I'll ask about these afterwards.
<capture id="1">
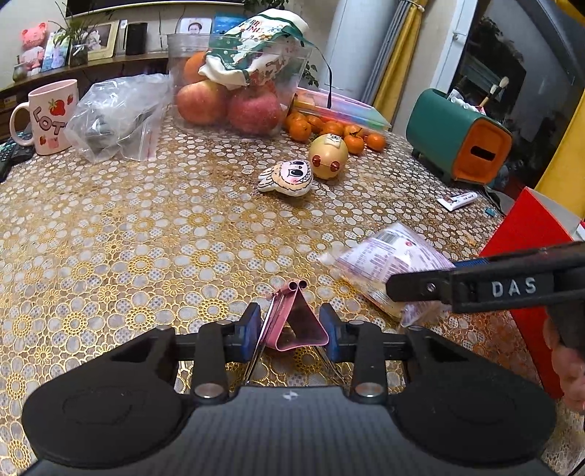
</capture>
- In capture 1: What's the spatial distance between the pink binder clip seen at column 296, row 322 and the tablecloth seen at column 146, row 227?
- I'd say 15.2 cm.
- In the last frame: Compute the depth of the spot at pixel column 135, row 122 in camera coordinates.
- The depth is 26.8 cm.
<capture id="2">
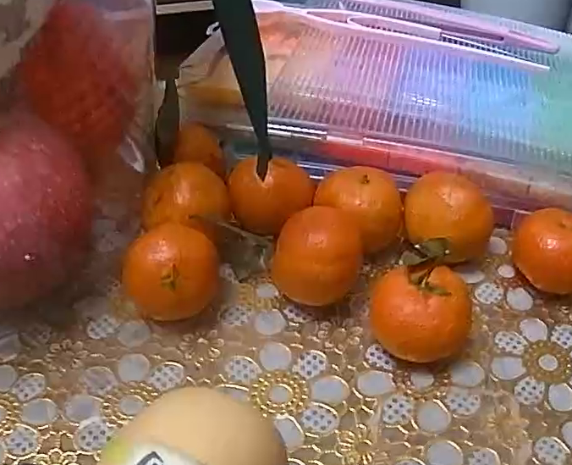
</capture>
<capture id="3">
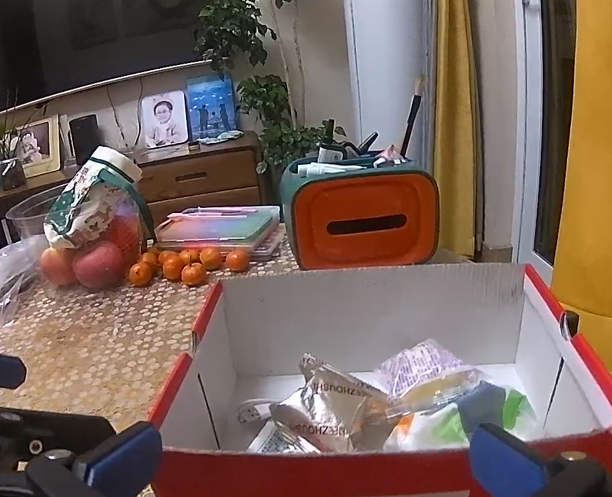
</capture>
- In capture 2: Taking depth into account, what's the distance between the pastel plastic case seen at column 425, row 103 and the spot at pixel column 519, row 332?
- Straight line: 9.6 cm.
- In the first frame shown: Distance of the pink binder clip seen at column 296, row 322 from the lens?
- It's roughly 12.8 cm from the lens.
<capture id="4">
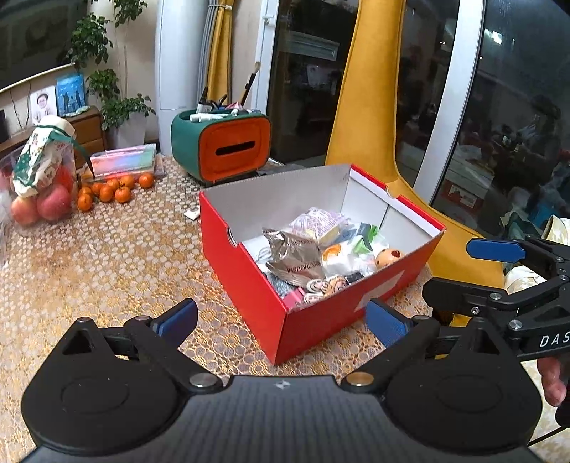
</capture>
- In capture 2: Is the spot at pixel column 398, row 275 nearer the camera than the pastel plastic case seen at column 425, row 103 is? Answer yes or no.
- Yes
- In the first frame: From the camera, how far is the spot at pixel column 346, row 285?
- Somewhere near 20.4 cm.
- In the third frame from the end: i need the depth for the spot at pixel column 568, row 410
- 19.4 cm.
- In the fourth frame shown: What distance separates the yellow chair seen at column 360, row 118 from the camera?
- Roughly 54.4 cm from the viewpoint.
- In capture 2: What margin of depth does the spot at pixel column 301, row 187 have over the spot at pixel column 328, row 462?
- The spot at pixel column 301, row 187 is farther by 6.1 cm.
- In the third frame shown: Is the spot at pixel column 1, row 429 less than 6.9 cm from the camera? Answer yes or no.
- No
